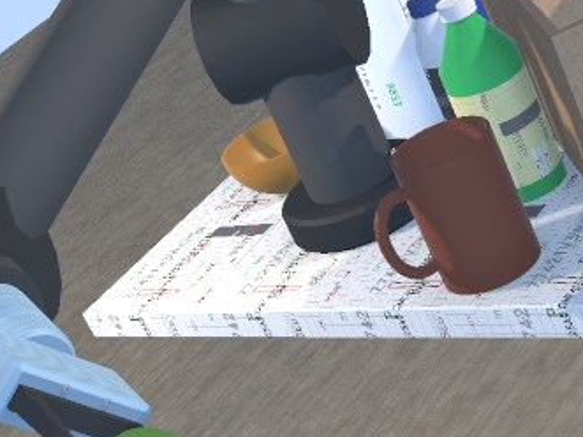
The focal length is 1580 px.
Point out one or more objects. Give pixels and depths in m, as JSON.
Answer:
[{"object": "mug", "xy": [460, 208], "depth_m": 1.171}, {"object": "bottle", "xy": [499, 94], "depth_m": 1.266}]

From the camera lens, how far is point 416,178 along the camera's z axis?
1.17m

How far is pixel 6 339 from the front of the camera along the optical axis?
0.98 metres

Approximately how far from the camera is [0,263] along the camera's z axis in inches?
42.47

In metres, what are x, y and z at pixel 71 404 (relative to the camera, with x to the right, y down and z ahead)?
(-0.136, 0.115, 0.969)

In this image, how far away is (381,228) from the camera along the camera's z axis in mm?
1186

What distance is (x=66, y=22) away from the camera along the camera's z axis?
3.910 feet

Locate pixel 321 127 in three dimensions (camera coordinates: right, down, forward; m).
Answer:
(0.025, -0.077, 1.349)

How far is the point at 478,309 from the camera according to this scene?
118.8 centimetres

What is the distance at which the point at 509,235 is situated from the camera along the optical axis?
3.899 feet

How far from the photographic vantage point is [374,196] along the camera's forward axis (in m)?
1.36
